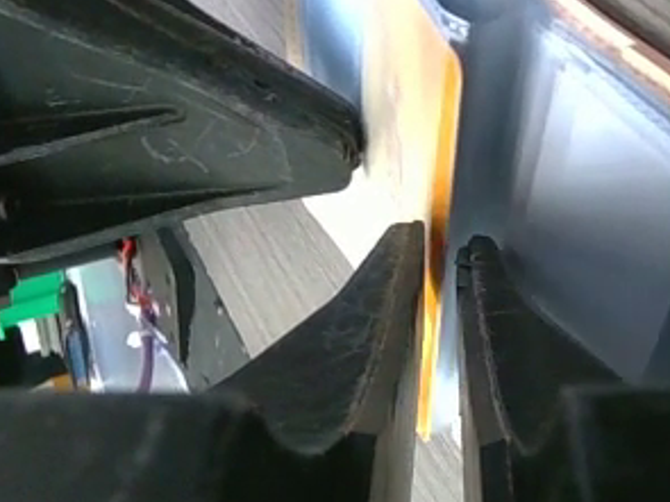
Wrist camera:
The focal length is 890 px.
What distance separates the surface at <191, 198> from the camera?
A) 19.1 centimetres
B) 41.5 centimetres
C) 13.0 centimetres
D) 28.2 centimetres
A)
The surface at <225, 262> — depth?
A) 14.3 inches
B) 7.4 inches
A)
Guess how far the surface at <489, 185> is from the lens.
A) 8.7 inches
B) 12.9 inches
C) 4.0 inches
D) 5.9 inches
D)
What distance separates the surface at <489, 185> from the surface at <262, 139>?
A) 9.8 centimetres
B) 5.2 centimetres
B)
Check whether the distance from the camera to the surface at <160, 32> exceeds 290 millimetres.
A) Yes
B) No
B)
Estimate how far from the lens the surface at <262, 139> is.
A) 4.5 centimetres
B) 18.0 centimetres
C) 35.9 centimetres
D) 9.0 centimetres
B)
